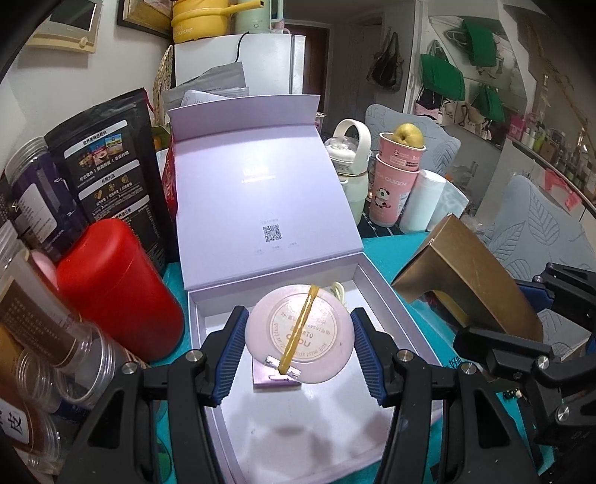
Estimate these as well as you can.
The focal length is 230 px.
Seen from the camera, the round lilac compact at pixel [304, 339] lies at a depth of 10.5 cm.
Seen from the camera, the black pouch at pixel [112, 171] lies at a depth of 18.8 cm.
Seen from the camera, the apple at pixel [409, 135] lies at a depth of 30.5 cm.
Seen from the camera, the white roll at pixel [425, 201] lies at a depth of 37.4 cm.
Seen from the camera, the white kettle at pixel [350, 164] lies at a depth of 31.6 cm.
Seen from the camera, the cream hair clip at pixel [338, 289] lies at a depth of 28.9 cm.
